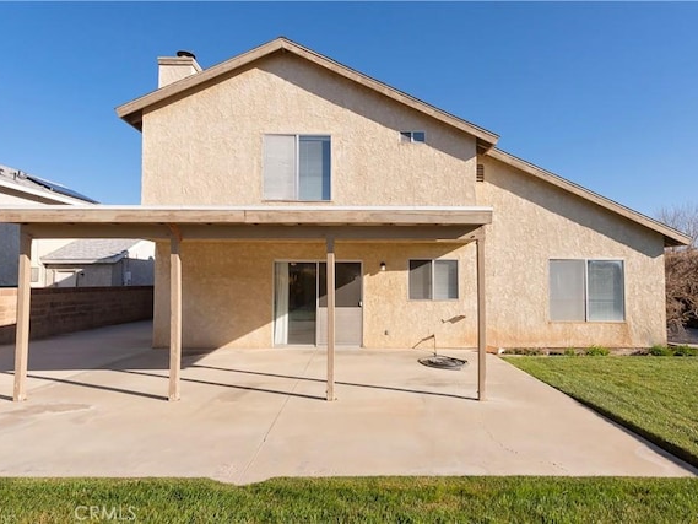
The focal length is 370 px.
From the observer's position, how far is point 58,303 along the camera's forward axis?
43.7 ft

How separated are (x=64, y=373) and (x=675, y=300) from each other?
16313 mm

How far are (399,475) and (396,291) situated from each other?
6.62 m

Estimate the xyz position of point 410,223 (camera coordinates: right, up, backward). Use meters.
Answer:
(0.98, 0.60, -5.79)

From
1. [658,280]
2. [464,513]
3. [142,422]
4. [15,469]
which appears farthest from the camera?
[658,280]

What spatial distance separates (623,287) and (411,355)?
6130 millimetres

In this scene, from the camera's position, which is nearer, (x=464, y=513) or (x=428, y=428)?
(x=464, y=513)

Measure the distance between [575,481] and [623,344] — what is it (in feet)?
26.7

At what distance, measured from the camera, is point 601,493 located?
325cm

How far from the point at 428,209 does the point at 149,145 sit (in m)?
8.10

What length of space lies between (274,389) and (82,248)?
17.8 meters

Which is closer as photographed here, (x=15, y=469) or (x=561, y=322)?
(x=15, y=469)

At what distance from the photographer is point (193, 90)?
1002 cm

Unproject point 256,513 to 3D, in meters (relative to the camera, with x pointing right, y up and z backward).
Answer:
(-0.75, -2.06, -3.08)

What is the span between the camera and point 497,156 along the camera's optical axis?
997cm

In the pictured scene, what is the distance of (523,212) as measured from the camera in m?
10.1

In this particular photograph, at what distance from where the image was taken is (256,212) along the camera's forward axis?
232 inches

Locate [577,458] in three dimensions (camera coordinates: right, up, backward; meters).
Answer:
(2.50, -2.15, -3.94)

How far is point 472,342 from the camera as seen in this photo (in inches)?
388

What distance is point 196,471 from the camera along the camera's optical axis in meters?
3.78

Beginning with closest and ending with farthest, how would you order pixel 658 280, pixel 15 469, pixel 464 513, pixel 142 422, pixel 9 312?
pixel 464 513 < pixel 15 469 < pixel 142 422 < pixel 658 280 < pixel 9 312

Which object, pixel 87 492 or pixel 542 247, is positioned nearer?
pixel 87 492

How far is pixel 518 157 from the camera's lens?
986 centimetres
